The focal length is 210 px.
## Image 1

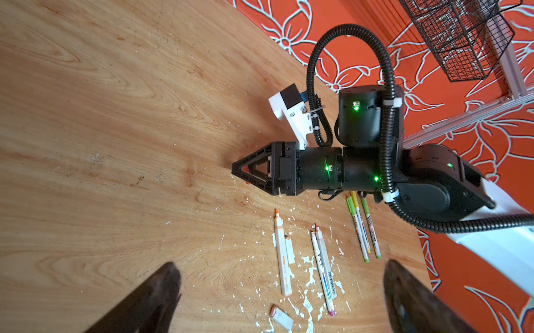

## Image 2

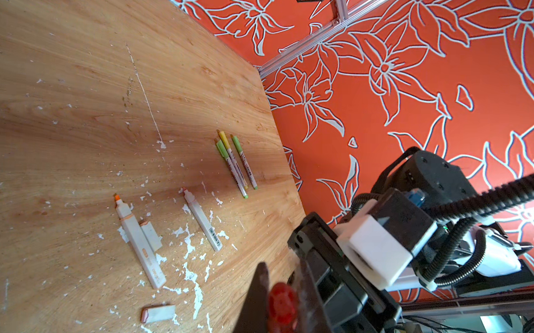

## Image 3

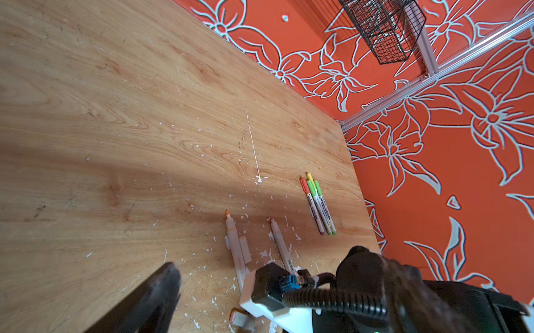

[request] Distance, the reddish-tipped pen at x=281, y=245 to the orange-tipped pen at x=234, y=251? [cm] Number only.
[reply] 10.6
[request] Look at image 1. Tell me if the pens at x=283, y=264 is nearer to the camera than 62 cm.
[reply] Yes.
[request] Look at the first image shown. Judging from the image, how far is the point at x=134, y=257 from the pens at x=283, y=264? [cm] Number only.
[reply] 20.4
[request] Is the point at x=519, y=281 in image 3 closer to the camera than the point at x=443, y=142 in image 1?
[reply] Yes.
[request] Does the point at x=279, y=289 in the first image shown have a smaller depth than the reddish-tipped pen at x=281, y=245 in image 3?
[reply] Yes.
